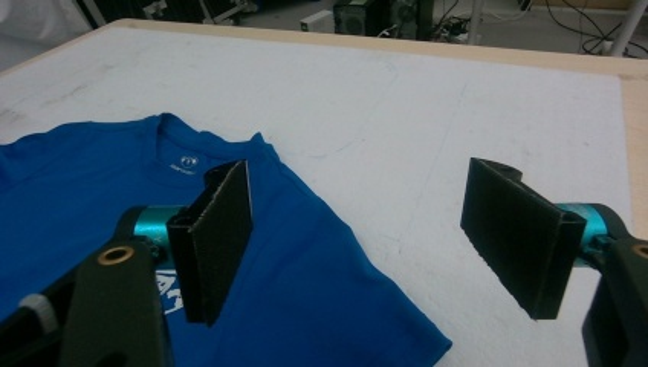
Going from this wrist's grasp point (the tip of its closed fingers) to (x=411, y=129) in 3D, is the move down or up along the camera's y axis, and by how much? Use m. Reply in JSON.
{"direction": "up", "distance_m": 0.054}

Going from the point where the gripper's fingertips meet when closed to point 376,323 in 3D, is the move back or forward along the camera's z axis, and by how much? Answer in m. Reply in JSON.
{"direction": "forward", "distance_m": 0.062}

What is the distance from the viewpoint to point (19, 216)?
0.895ft

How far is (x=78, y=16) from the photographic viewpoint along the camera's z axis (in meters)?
1.602

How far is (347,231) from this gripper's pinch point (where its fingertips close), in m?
0.105

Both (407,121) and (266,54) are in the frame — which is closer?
(407,121)

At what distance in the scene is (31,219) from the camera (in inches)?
10.58

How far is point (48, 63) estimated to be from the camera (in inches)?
21.44

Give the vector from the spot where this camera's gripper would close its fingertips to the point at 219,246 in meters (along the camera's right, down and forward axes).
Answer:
(-0.035, 0.010, -0.028)

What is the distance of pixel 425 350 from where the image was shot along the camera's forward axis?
0.161 metres

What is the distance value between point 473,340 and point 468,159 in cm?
13.6

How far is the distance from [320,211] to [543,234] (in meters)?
0.164

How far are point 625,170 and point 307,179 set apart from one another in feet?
0.733

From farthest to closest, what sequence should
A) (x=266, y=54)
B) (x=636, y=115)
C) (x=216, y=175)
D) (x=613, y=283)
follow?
(x=266, y=54) → (x=636, y=115) → (x=216, y=175) → (x=613, y=283)

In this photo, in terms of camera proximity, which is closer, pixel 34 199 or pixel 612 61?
pixel 34 199

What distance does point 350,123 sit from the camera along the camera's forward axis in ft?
1.013

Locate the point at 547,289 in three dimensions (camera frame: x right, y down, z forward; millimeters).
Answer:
(50, 24, 73)

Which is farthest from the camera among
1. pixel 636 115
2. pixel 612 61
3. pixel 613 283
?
pixel 612 61

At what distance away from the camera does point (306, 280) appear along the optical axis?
0.643 ft

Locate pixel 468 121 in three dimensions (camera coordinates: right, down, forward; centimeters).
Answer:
(12.5, -5.3, 28.7)

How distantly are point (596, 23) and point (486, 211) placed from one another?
7.522 ft

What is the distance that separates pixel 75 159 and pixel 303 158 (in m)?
0.223

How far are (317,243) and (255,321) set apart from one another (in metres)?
0.058

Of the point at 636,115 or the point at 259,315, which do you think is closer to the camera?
the point at 259,315

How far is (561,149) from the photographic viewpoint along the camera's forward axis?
9.82 inches

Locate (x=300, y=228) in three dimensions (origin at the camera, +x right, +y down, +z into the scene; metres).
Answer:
(-0.015, 0.030, 0.220)

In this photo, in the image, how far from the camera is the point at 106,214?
0.263 metres
